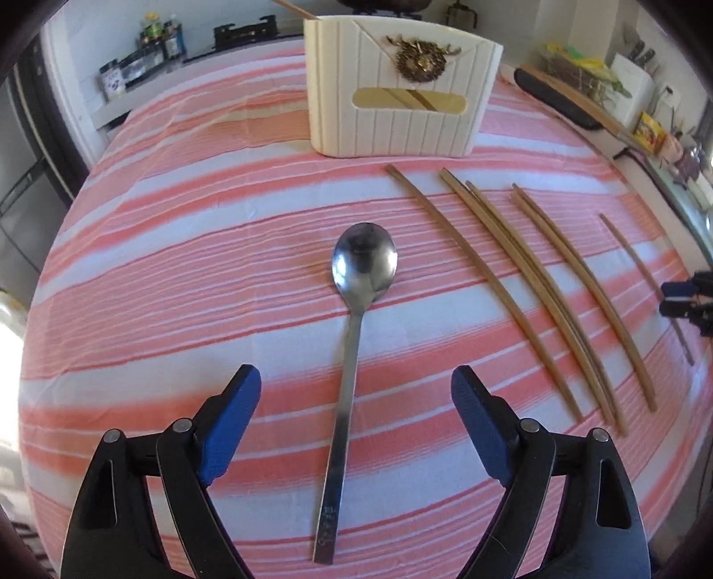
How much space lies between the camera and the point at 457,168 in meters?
0.217

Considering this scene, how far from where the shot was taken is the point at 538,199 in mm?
207

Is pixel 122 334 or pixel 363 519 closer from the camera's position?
pixel 363 519

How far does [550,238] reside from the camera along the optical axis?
182 millimetres

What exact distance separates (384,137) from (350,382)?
19.3cm

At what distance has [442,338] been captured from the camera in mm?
140

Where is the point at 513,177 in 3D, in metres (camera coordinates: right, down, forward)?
(0.156, -0.115, 0.220)

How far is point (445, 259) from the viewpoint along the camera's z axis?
166 mm

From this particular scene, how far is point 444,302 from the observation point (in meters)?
0.151

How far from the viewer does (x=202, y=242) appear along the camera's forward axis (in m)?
0.168

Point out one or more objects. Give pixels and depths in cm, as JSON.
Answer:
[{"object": "steel spoon", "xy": [352, 339], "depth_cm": 13.8}, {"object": "white ribbed utensil holder", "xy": [401, 94], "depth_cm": 16.9}]

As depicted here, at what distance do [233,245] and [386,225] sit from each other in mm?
102

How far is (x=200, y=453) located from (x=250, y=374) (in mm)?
44

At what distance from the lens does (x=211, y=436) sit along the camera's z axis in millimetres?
66

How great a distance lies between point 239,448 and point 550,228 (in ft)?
0.878

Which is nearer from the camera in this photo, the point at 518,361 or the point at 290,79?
the point at 518,361

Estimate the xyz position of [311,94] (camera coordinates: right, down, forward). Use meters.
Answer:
(-0.034, -0.160, 0.176)

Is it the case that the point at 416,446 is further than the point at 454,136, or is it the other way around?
the point at 454,136
